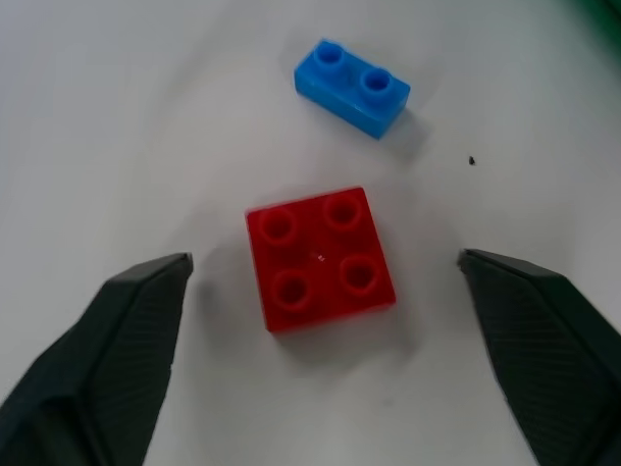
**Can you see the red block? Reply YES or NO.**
YES.

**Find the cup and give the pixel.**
This photo doesn't show any cup.

